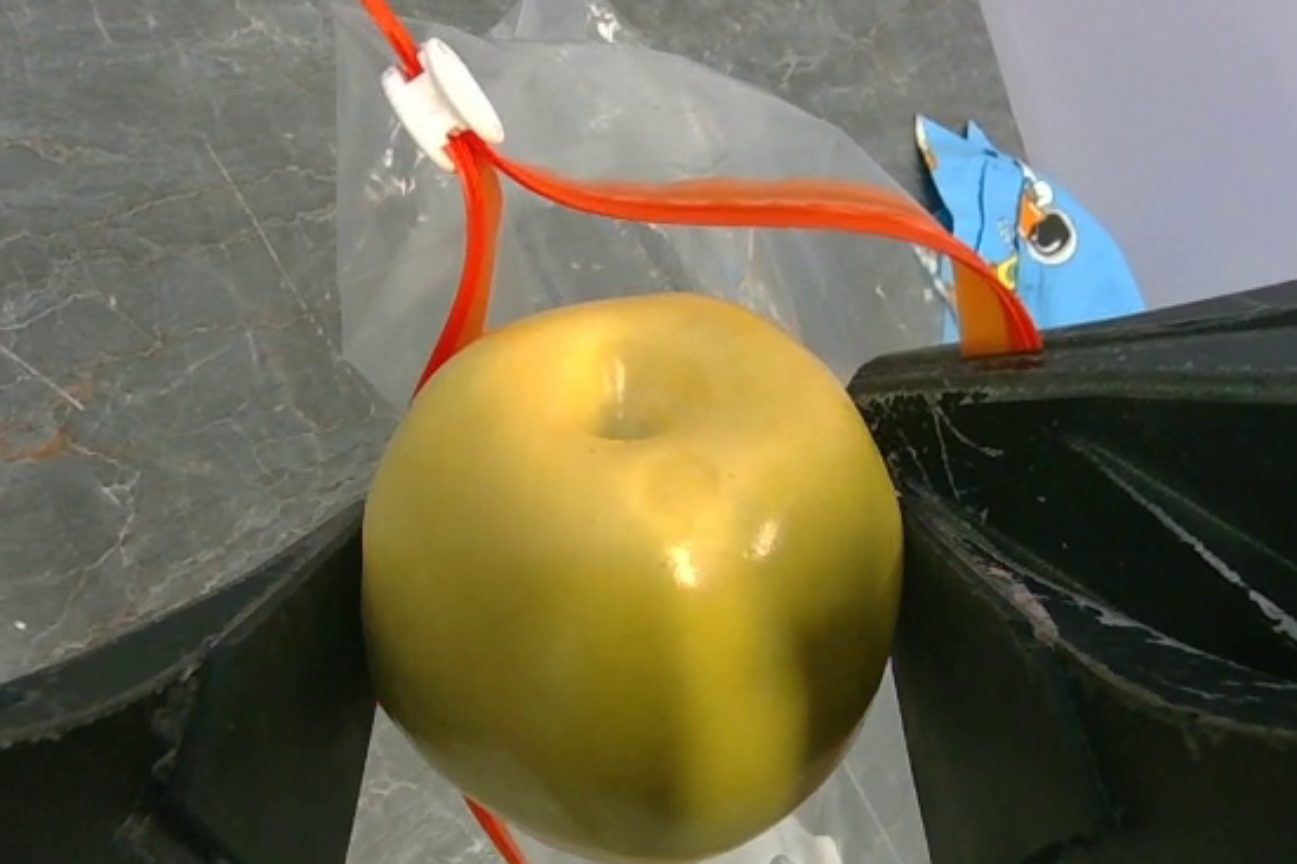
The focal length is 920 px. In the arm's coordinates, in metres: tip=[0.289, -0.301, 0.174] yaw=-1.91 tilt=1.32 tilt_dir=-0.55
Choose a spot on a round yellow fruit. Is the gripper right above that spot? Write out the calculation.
Round yellow fruit: at (634, 545)
Going straight down, the gripper lands at: (637, 519)
Gap right in the image ≈ -0.032 m
Gap up in the image ≈ -0.014 m
Image right, in the arm's axes = (cos(yaw), sin(yaw)) = (cos(-1.91), sin(-1.91)) = (-0.333, -0.943)
Image up, in the arm's axes = (-sin(yaw), cos(yaw)) = (0.943, -0.333)
Move = gap right × image right + gap up × image up = -0.032 × (-0.333, -0.943) + (-0.014) × (0.943, -0.333) = (-0.003, 0.035) m
Target = tip + move = (0.289, -0.301) + (-0.003, 0.035) = (0.286, -0.266) m
Length of the move = √((-0.003)² + 0.035²) = 0.035 m
Lined up (within 0.02 m)? 0.035 ≥ 0.02, so no
